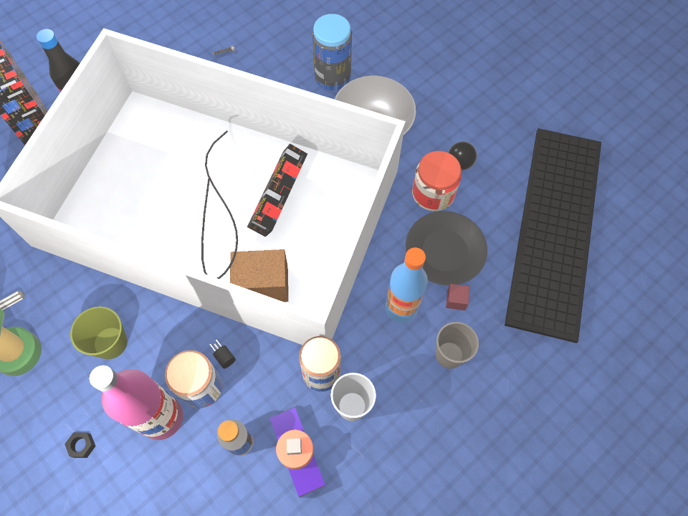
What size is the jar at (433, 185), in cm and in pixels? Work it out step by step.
Actual size ≈ 11.4 cm
Opposite edges: (426, 209), (445, 152)
Size in the image = √((445 − 426)² + (209 − 152)²) = 60 px
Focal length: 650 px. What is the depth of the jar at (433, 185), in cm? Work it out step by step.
Distance from the camera = focal length × actual size ÷ size in the image = 650 × 11.4 ÷ 60 = 123.5 cm
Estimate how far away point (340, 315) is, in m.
1.155
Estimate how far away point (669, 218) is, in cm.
125.9
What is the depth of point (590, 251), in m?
1.229
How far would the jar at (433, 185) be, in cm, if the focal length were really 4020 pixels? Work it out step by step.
Distance from the camera = focal length × actual size ÷ size in the image = 4020 × 11.4 ÷ 60 = 763.8 cm
